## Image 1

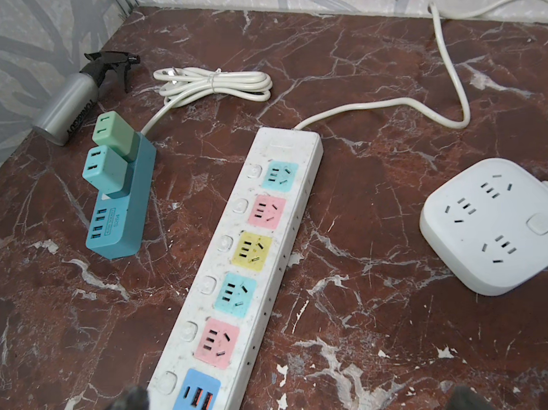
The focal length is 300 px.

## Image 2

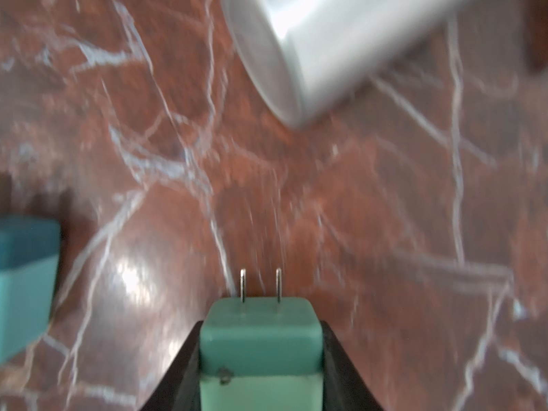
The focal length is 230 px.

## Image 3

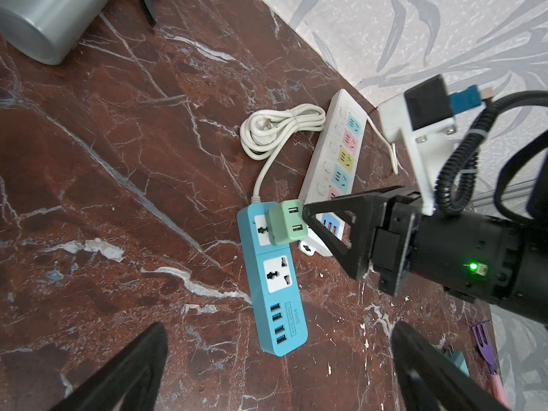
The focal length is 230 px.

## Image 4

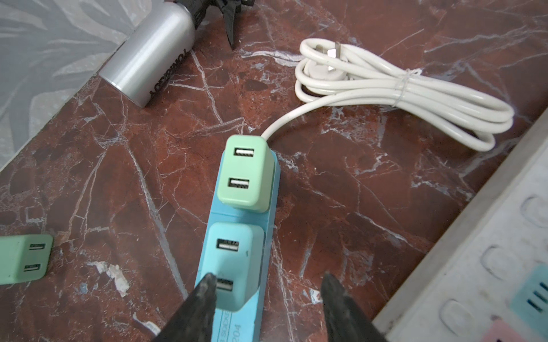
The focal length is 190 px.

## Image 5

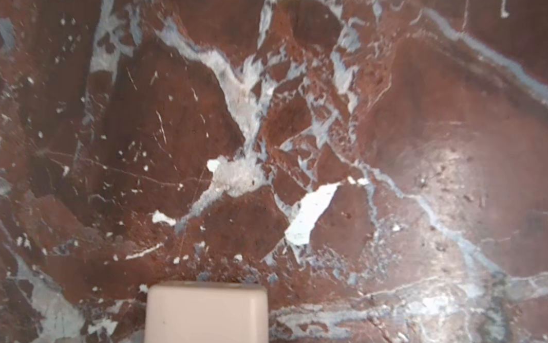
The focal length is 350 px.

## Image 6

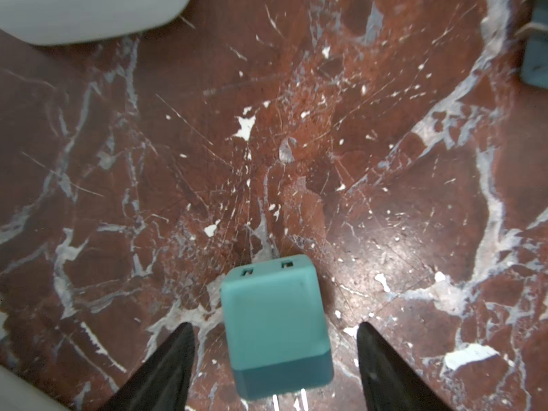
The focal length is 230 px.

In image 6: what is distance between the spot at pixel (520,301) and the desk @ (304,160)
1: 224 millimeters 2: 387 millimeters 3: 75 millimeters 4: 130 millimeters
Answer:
4: 130 millimeters
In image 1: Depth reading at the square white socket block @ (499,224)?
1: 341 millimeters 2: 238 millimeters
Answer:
2: 238 millimeters
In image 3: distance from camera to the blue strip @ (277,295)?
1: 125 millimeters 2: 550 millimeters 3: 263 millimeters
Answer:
3: 263 millimeters
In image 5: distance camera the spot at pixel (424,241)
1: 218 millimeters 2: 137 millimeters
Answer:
2: 137 millimeters
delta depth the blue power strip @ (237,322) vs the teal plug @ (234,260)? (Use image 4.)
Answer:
32 millimeters
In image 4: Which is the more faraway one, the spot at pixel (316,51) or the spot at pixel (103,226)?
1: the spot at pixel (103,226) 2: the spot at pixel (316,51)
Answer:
1: the spot at pixel (103,226)
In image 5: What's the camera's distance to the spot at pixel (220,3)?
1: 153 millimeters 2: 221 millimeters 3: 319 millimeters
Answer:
1: 153 millimeters
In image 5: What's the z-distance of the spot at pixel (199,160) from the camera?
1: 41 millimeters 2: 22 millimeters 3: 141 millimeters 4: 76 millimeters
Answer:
3: 141 millimeters
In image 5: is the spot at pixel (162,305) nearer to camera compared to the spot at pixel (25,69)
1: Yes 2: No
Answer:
1: Yes
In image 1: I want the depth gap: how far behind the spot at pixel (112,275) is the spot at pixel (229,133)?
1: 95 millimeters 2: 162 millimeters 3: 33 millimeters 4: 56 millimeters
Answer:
4: 56 millimeters
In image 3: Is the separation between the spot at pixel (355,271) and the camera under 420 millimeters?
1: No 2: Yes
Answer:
2: Yes
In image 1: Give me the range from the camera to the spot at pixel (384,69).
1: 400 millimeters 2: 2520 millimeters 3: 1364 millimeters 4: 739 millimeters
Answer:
1: 400 millimeters
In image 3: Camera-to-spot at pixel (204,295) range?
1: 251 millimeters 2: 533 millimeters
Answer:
1: 251 millimeters
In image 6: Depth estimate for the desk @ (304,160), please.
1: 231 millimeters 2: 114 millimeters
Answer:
2: 114 millimeters
